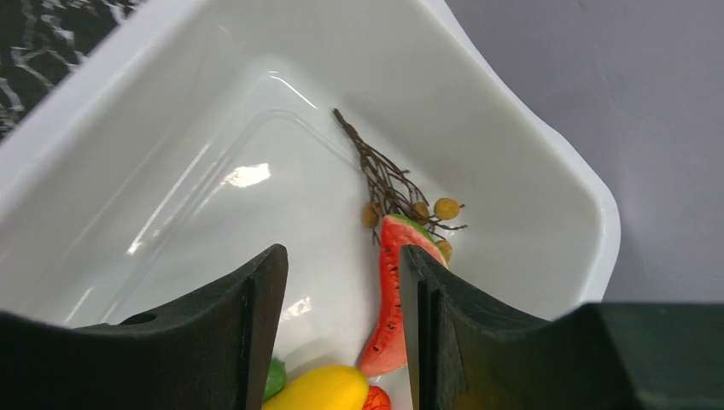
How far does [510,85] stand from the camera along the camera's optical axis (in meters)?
0.333

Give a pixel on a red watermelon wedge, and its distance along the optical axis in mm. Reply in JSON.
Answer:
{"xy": [388, 300], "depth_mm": 312}

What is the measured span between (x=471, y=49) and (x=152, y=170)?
23.3 centimetres

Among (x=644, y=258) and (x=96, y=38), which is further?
(x=644, y=258)

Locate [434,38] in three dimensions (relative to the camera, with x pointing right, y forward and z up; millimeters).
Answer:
(44, 227, 105)

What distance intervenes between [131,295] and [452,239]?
0.893 feet

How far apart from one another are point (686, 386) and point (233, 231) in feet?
0.951

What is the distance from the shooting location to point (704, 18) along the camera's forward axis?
0.211 meters

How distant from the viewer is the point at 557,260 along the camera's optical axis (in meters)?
0.284

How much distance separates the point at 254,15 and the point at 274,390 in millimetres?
274

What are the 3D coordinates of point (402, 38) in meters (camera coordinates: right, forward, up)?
(0.026, 0.239, 0.110)

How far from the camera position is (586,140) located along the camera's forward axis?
29.0 cm

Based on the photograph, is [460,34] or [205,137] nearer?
[460,34]

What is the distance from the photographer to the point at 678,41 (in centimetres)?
22.4

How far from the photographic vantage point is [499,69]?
33.7cm

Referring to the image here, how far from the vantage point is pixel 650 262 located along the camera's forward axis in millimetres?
277

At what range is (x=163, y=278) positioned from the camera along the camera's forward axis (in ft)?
0.879

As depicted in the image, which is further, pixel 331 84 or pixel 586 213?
pixel 331 84

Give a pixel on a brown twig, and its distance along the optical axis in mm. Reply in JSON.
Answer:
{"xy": [384, 174], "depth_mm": 340}
